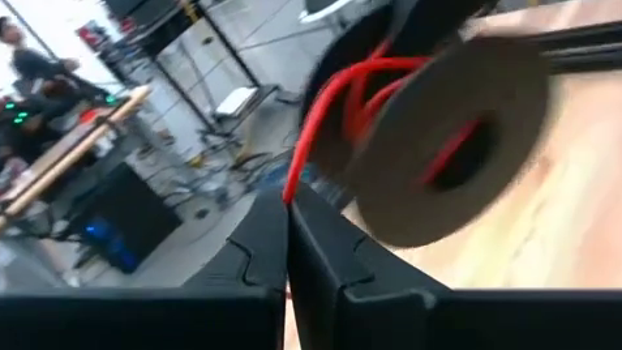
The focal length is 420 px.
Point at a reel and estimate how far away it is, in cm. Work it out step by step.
Pixel: (433, 159)
Edges: (356, 197), (538, 44)
Apparent size = sqrt((538 - 356)^2 + (197 - 44)^2) = 238 px
Real size: about 5.6 cm
Depth = focal length * real size / apparent size = 420 * 5.6 / 238 = 9.9 cm
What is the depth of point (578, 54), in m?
0.513
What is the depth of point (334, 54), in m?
0.119
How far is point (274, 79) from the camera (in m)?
3.394
